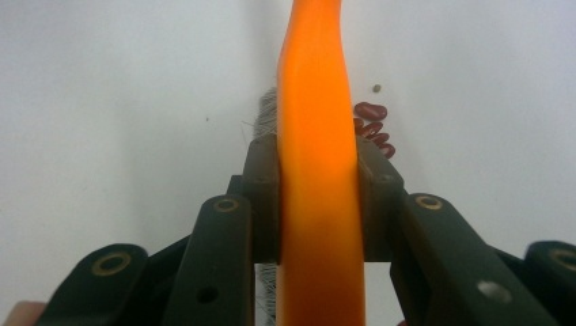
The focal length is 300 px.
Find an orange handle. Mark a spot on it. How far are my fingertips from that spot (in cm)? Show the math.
Where the fingertips would meet: pixel (310, 180), depth ≈ 11.2 cm
Orange handle: pixel (321, 269), depth ≈ 7.5 cm
Forward = object depth - fingertip depth = 7.5 - 11.2 = -3.7 cm
Right of the fingertips ≈ 0.0 cm
Down from the fingertips ≈ 2.1 cm
Total distance = √(forward² + right² + down²) = √((-3.7)² + 0.0² + 2.1²) = 4.3 cm
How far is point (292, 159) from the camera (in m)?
0.083
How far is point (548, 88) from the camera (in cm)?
16.0
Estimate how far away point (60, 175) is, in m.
0.150
